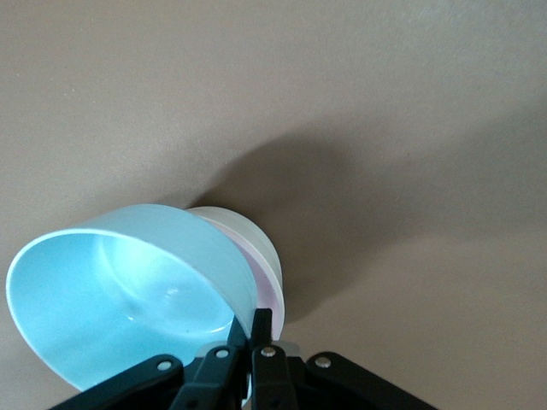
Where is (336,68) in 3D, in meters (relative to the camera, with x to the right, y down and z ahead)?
(0.035, -0.081, 0.193)

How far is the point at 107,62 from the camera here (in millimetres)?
214

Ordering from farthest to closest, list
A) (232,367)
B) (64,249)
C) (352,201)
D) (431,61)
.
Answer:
(352,201)
(431,61)
(64,249)
(232,367)

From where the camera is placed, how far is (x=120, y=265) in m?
0.185

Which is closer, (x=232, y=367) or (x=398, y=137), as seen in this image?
(x=232, y=367)

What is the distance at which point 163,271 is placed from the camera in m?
0.187

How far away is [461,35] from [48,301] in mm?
251

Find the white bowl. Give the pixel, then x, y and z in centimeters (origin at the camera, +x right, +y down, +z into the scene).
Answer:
[244,231], at (-1.9, 1.5, 20.4)

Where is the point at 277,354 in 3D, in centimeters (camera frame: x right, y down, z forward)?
(0.1, 5.2, 11.5)

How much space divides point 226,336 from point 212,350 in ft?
0.254

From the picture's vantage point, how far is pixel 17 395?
349 mm

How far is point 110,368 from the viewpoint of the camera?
177 mm

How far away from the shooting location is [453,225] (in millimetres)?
206

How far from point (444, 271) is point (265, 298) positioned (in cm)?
11.9

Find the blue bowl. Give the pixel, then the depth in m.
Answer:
(120,291), 0.189 m

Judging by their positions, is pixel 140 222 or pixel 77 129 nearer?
pixel 140 222

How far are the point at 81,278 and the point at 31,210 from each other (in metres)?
0.142

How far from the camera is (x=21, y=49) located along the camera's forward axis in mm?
223

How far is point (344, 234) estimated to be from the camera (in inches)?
8.84
